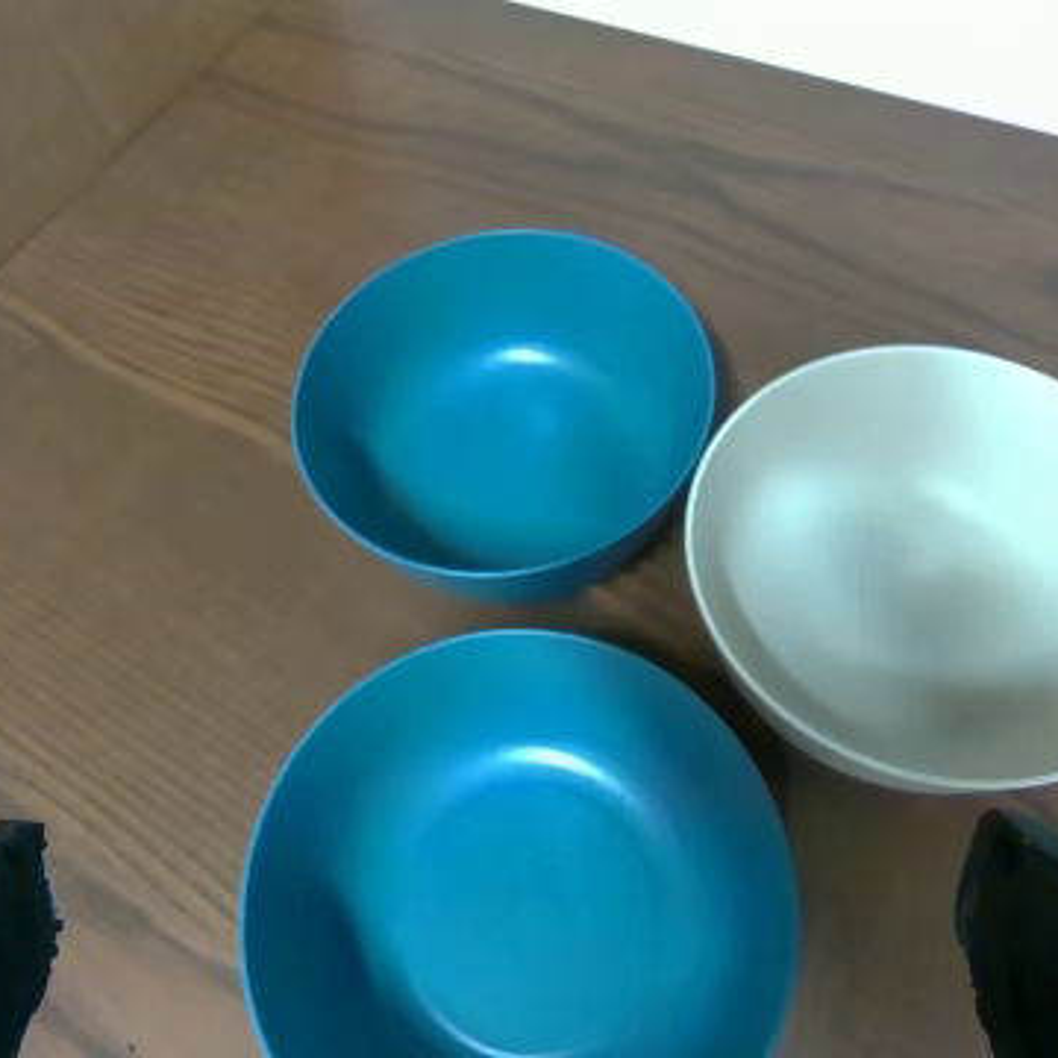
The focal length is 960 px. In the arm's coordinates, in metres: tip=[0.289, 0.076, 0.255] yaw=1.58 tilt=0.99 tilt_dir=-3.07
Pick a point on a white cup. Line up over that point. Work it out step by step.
White cup: at (953, 553)
Spot straight below the gripper: (558, 1021)
Error right in the picture ≈ 0.167 m
Error up in the picture ≈ 0.168 m
Picture right, in the arm's axes = (cos(yaw), sin(yaw)) = (cos(1.58), sin(1.58)) = (-0.009, 1.000)
Picture up, in the arm's axes = (-sin(yaw), cos(yaw)) = (-1.000, -0.009)
Move = error right * picture right + error up * picture up = 0.167 * (-0.009, 1.000) + 0.168 * (-1.000, -0.009) = (-0.170, 0.165) m
Goal = tip + move = (0.289, 0.076) + (-0.170, 0.165) = (0.119, 0.241) m
Length of the move = sqrt((-0.170)^2 + 0.165^2) = 0.237 m
Lined up before moving (within 0.02 m)? 0.237 >= 0.02, so no
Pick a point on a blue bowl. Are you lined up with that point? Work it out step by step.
Blue bowl: at (521, 897)
Spot straight below the gripper: (558, 1021)
Error right in the picture ≈ -0.012 m
Error up in the picture ≈ 0.039 m
Picture right, in the arm's axes = (cos(yaw), sin(yaw)) = (cos(1.58), sin(1.58)) = (-0.009, 1.000)
Picture up, in the arm's axes = (-sin(yaw), cos(yaw)) = (-1.000, -0.009)
Move = error right * picture right + error up * picture up = -0.012 * (-0.009, 1.000) + 0.039 * (-1.000, -0.009) = (-0.039, -0.012) m
Goal = tip + move = (0.289, 0.076) + (-0.039, -0.012) = (0.250, 0.064) m
Length of the move = sqrt((-0.039)^2 + (-0.012)^2) = 0.041 m
Lined up (within 0.02 m)? 0.041 >= 0.02, so no
